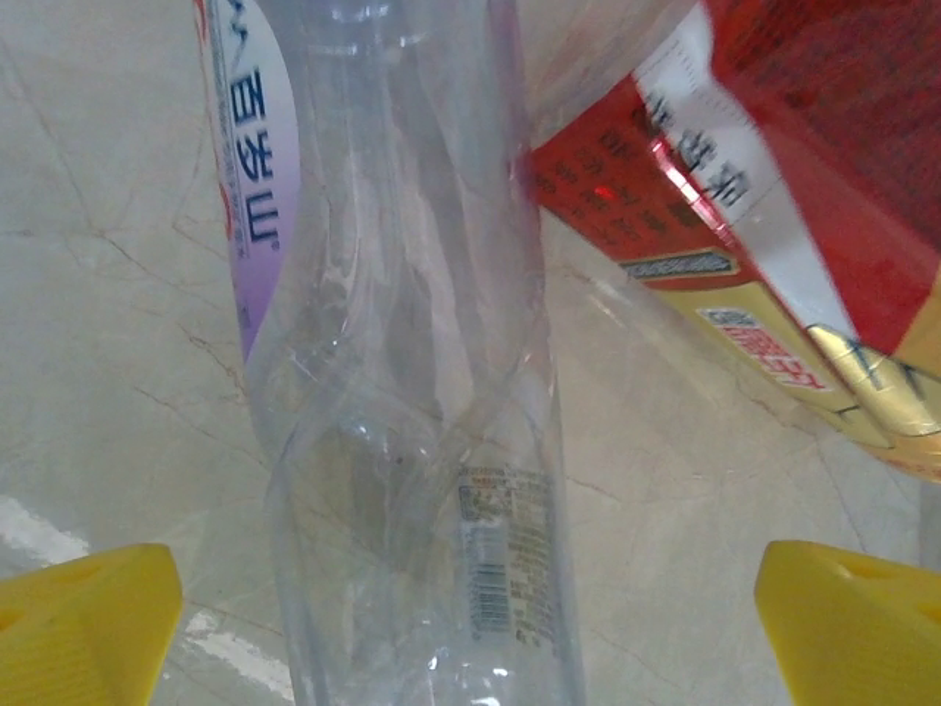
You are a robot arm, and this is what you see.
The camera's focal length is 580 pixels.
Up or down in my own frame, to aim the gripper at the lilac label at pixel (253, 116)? It's up in the gripper's frame.
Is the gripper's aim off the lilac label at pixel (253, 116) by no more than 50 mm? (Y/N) N
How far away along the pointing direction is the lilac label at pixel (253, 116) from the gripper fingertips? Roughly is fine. 0.02 m in the pointing direction.
